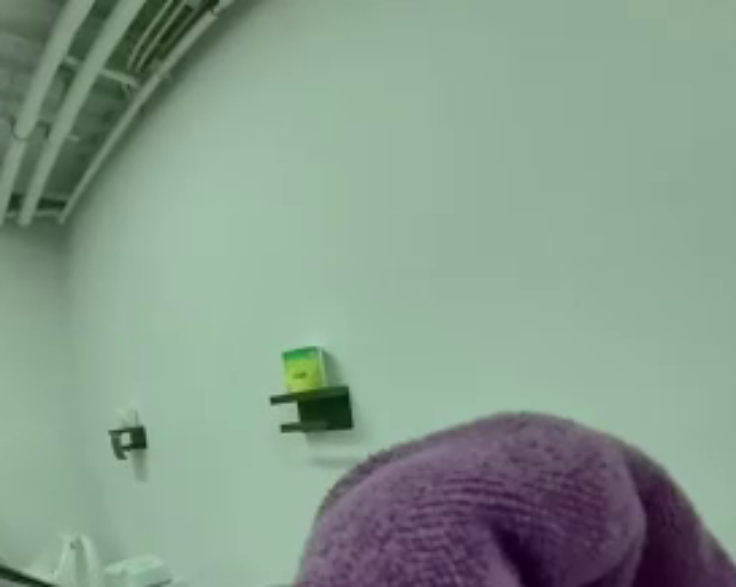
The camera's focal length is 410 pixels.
1. Locate the cloth with one point.
(485, 564)
2. is the spot at pixel (309, 496) closer than 0.4 m to the camera
(Y/N)
N.
